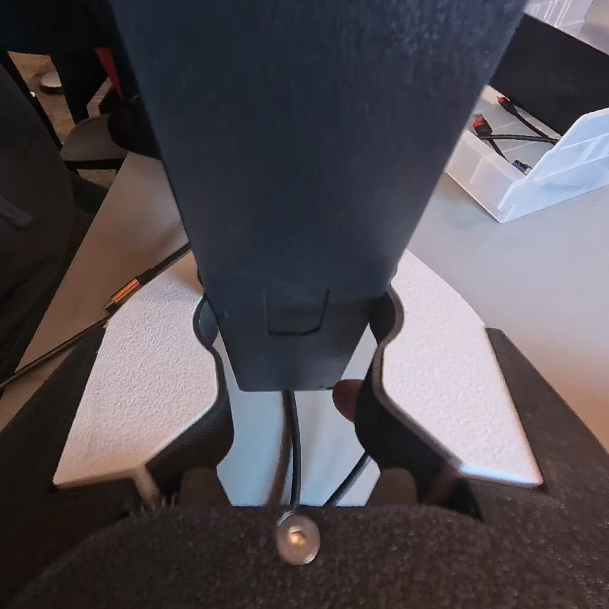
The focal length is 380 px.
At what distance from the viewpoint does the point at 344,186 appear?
67mm

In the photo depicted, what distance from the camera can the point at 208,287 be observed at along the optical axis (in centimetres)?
9.3

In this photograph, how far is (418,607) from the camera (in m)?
0.047

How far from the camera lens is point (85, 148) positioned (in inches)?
17.22

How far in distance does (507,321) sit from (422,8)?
9.90 inches

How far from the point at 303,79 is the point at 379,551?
2.50 inches

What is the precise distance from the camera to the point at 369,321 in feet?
0.369

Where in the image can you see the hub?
(301, 118)

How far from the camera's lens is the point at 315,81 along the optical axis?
5.0 cm

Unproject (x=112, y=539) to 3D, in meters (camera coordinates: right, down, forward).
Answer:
(-0.025, 0.031, 0.052)

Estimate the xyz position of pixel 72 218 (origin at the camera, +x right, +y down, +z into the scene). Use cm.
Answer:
(-18.6, -7.0, 29.1)

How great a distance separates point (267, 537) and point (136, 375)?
4.3cm

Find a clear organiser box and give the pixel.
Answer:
(601, 162)

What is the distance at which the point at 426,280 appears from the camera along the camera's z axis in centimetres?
10.8

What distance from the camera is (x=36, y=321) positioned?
252 mm

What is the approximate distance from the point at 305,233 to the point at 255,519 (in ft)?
0.164
